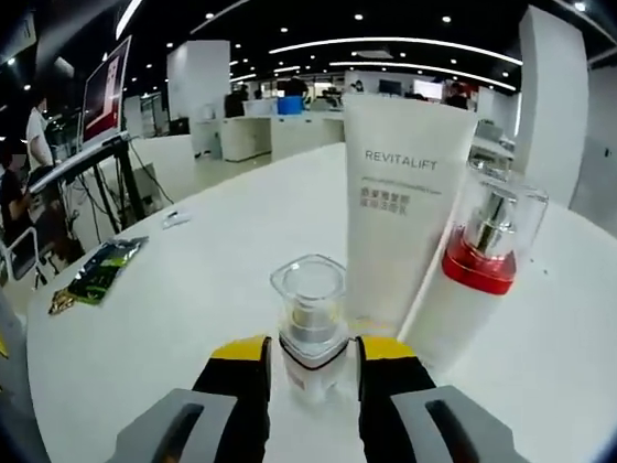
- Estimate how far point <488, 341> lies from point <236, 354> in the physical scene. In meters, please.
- Roughly 0.23 meters
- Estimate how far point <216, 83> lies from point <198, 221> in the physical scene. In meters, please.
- Roughly 4.52 meters
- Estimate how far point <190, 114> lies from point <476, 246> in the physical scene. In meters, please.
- Roughly 4.62 meters
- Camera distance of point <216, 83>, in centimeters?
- Roughly 354 centimeters
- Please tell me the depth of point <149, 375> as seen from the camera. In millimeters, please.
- Roughly 140 millimeters
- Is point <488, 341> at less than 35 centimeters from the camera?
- Yes
